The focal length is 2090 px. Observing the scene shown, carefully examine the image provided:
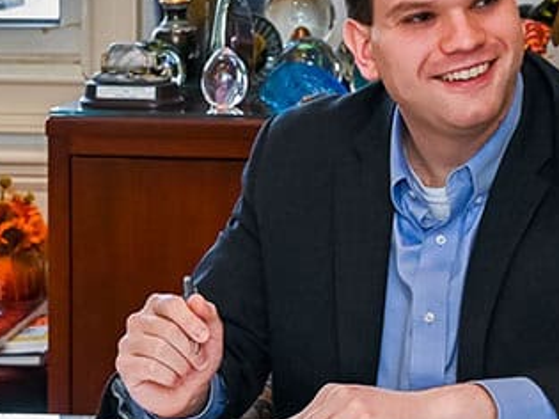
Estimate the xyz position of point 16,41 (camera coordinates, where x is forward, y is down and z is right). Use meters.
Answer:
(4.41, -0.35, -0.55)

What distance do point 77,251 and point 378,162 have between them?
1129mm

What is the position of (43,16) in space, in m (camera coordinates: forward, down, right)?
(4.42, -0.41, -0.50)

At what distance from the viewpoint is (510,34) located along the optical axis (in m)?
2.50

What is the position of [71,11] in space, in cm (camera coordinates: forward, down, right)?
(439, -41, -44)

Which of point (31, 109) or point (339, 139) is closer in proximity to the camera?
point (339, 139)

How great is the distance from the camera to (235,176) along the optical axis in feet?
11.6

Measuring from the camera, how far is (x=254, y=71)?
3.74 meters

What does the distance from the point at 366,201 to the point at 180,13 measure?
1.36 metres

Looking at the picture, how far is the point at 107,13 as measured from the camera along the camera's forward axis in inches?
167

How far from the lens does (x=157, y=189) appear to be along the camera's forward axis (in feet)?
11.7

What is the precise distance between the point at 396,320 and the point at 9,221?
1.71 m

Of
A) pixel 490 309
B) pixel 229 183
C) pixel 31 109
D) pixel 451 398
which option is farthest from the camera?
pixel 31 109

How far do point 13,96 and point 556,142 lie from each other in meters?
2.04

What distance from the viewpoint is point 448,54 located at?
246 centimetres

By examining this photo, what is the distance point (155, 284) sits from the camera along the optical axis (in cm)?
358

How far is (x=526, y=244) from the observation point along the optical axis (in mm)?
2455

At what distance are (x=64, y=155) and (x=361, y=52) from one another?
105cm

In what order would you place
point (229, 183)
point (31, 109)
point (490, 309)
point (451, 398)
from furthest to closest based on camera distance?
point (31, 109)
point (229, 183)
point (490, 309)
point (451, 398)

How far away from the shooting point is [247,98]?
12.1 ft

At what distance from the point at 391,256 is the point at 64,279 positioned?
45.7 inches

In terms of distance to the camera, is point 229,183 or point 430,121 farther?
point 229,183
